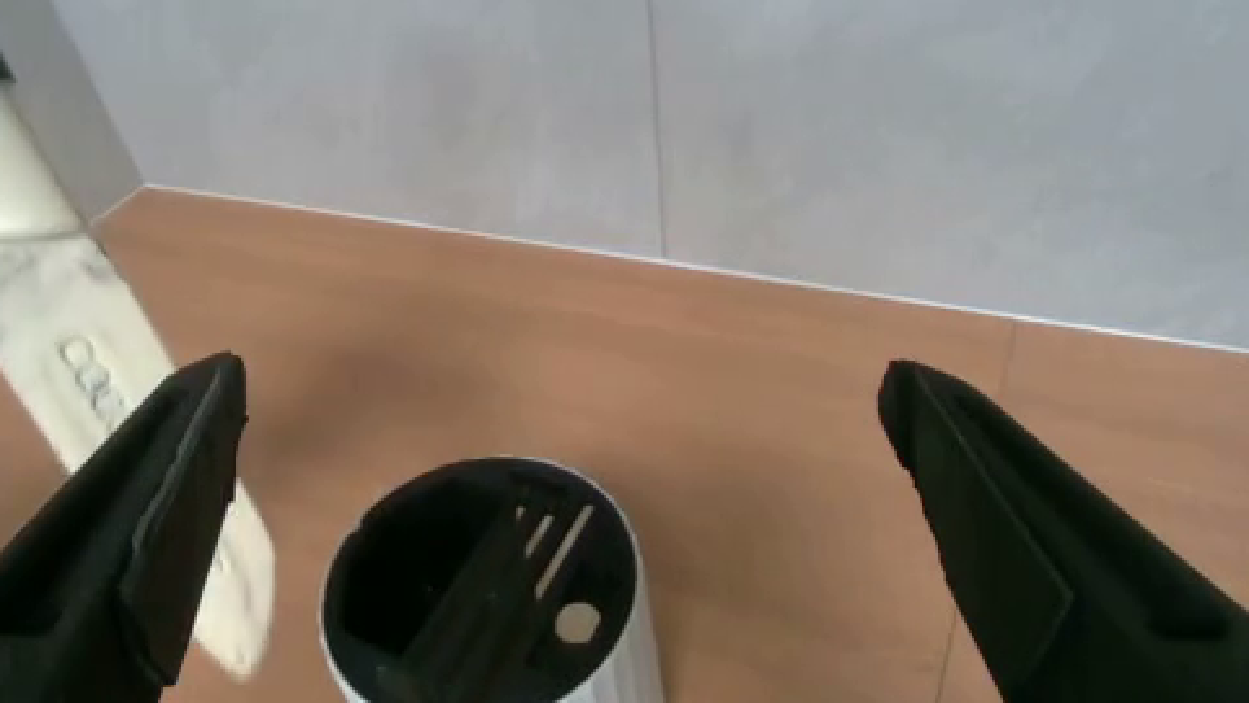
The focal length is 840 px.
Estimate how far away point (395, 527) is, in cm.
41.9
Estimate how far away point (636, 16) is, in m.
0.708
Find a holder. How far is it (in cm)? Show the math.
Position in the image: (509, 678)
Edges: (340, 684), (653, 639)
Size in pixels = √((653 - 340)² + (684 - 639)²) = 316 px
Real size ≈ 13.8 cm
Distance from the camera = focal length · real size / size in pixels = 840 · 13.8 / 316 = 36.7 cm
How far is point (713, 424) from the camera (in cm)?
71.4
